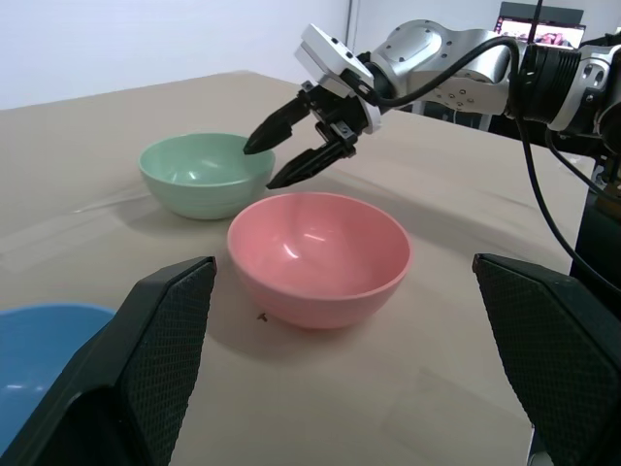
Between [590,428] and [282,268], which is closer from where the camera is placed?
[590,428]

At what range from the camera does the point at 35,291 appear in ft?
0.932

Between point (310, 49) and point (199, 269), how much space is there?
0.851ft

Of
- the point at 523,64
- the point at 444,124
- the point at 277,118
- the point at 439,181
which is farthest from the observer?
the point at 444,124

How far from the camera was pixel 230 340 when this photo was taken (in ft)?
0.828

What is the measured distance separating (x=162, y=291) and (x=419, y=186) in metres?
0.441

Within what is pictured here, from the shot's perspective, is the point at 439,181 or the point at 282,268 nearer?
the point at 282,268

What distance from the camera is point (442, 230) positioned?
1.286 ft

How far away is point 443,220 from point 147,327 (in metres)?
0.387

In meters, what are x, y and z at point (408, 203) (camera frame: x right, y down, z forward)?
(0.112, -0.036, 0.437)

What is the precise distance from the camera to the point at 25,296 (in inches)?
10.99

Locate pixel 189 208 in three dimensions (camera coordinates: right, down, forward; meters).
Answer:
(-0.111, -0.025, 0.353)

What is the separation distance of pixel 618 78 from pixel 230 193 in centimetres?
31.9

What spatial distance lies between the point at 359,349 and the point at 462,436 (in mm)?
78

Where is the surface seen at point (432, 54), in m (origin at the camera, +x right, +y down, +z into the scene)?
(0.103, -0.152, 0.320)

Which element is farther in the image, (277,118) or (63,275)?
(277,118)

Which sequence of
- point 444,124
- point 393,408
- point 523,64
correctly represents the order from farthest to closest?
point 444,124, point 523,64, point 393,408

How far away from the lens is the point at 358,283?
0.301 meters

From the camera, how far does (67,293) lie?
28.4 centimetres

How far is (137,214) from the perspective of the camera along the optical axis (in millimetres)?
381

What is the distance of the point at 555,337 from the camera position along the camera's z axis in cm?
7.0

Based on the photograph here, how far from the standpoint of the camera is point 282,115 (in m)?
0.361

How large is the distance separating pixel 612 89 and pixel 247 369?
328mm
